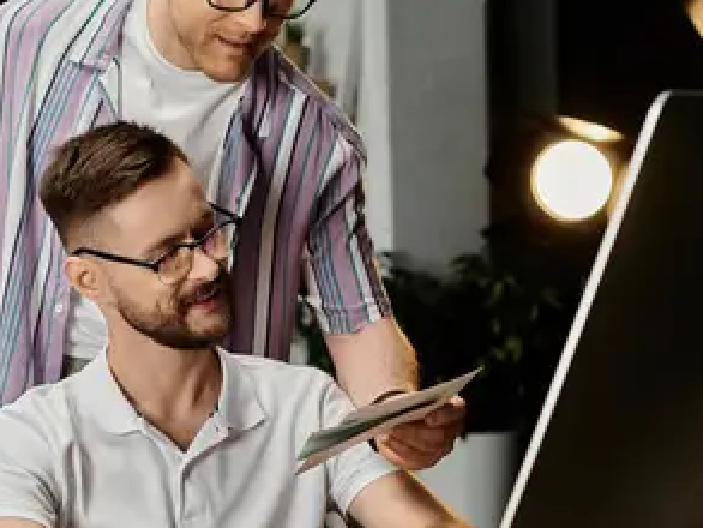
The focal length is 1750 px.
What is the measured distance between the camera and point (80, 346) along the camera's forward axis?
2434 millimetres

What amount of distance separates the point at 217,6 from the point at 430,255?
2.37m

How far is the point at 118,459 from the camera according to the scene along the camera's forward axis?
2069 millimetres

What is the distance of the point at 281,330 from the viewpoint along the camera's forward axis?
2574mm

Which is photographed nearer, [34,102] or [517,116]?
[34,102]

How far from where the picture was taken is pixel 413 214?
4492 millimetres

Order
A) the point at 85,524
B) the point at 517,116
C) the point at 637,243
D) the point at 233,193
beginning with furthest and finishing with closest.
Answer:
1. the point at 517,116
2. the point at 233,193
3. the point at 85,524
4. the point at 637,243

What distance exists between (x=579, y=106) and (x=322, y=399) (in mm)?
2747

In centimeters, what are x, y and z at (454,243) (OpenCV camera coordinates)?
(27, -5, 458)

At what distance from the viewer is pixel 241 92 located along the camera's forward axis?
8.02 feet

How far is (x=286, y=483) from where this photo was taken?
2.16 metres

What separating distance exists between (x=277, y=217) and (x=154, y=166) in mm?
400

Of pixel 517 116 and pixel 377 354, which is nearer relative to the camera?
pixel 377 354

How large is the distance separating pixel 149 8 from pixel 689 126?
4.40ft

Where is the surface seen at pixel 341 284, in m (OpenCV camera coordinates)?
(-0.01, 0.03, 2.54)

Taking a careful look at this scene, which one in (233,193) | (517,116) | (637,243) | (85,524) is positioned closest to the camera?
(637,243)

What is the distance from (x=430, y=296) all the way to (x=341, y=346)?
77.6 inches

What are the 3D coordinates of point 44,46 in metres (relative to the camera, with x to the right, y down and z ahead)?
(-0.44, -0.31, 2.47)

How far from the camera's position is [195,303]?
6.90 feet

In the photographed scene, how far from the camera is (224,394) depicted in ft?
7.08

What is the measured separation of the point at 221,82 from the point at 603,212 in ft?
2.28

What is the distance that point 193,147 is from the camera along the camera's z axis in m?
2.42
